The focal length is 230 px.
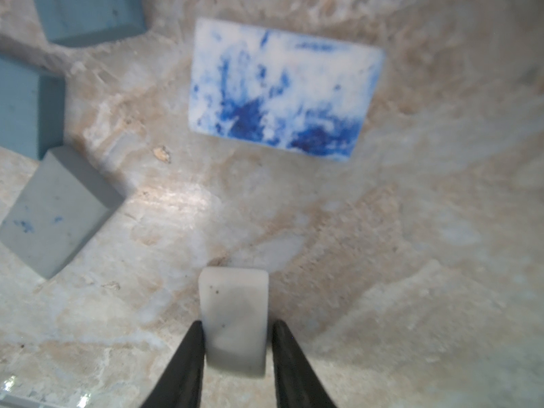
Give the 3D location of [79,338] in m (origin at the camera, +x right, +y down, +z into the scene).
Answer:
(-0.095, 0.062, 0.101)

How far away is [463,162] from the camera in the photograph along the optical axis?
0.243ft

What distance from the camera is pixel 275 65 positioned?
56 mm

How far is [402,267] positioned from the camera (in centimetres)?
8.6

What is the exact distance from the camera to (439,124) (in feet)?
0.231

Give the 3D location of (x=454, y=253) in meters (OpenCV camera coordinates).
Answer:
(0.059, 0.015, 0.084)

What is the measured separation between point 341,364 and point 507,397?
65 millimetres

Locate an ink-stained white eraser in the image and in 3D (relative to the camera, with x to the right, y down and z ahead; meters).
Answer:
(282, 92), at (0.002, -0.026, 0.058)

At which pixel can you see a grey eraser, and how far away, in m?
(57, 211), 0.068 m

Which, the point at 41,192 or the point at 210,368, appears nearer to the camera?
the point at 41,192

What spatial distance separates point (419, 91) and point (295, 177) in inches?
1.51

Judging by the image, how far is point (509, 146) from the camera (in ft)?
0.239

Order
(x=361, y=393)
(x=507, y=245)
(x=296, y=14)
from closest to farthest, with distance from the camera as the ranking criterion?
1. (x=296, y=14)
2. (x=507, y=245)
3. (x=361, y=393)

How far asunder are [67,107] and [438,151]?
0.114m

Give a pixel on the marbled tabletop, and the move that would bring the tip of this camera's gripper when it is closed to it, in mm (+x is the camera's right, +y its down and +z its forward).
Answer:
(424, 247), offset (62, -37, -11)

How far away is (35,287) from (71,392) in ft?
0.226

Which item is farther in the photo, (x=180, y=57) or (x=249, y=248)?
(x=249, y=248)

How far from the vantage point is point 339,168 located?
0.243ft

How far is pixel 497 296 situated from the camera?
0.296ft

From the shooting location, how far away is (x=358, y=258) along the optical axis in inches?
3.35
